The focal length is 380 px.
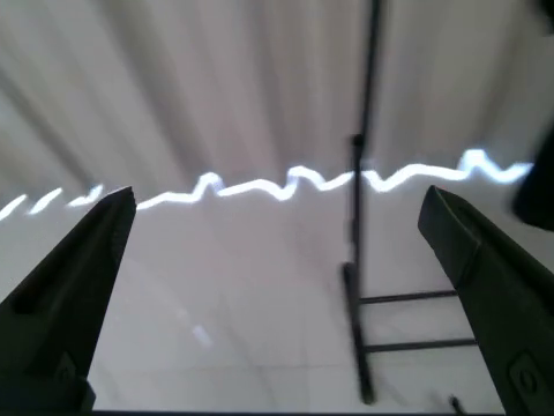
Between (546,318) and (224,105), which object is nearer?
(546,318)

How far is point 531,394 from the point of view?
14.3 cm

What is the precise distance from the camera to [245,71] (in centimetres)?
103.7

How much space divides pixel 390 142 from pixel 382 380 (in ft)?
2.37

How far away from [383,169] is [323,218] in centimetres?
27.1

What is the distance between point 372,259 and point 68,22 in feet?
3.57

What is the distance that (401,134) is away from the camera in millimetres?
1234

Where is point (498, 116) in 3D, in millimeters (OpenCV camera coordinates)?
(642, -268, 1142)

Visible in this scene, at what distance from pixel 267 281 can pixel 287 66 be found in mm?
663

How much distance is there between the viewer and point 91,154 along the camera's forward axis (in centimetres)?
127.8

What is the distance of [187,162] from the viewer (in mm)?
1340

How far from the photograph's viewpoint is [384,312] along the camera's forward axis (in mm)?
1148

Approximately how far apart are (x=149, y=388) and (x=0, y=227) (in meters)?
0.96

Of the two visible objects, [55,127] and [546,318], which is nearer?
[546,318]

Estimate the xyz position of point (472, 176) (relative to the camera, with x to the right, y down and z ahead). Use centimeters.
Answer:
(66.8, -10.8, 133.8)

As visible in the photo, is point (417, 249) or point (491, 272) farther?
point (417, 249)

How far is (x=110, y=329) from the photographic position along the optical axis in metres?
1.17

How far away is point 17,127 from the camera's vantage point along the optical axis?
1155 mm

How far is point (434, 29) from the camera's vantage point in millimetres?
949

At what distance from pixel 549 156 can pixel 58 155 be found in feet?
4.63

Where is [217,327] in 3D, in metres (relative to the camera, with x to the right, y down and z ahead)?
(-0.187, 0.374, 1.158)
